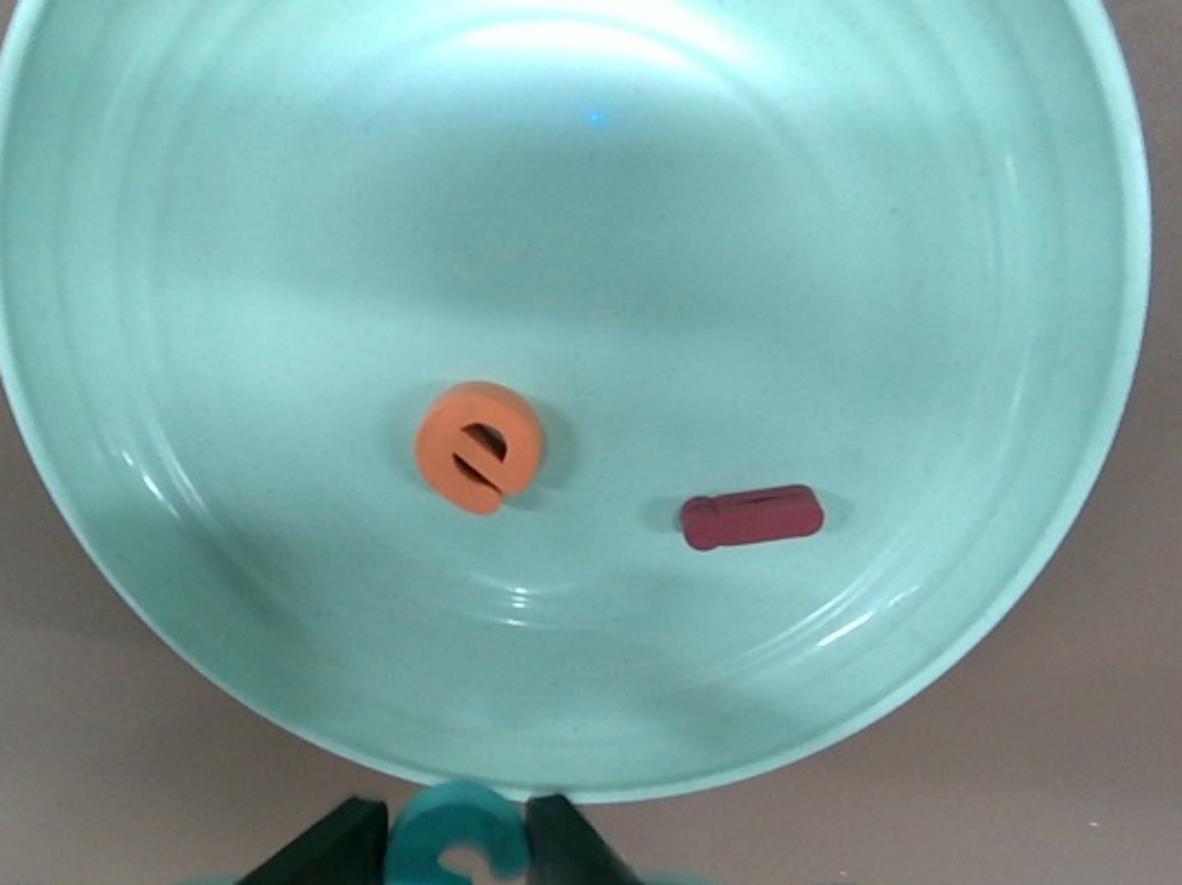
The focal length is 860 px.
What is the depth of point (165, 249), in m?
0.163
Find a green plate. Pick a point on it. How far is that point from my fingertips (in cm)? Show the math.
Where the fingertips would meet: pixel (456, 826), depth ≈ 16.4 cm
Green plate: pixel (236, 293), depth ≈ 17.0 cm
Ahead = object depth - fingertip depth = 17.0 - 16.4 = 0.6 cm
Right of the fingertips ≈ -4.4 cm
Down from the fingertips ≈ -10.3 cm
Distance = √(ahead² + right² + down²) = √(0.6² + (-4.4)² + (-10.3)²) = 11.2 cm
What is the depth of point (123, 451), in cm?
17.6
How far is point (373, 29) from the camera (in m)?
0.145
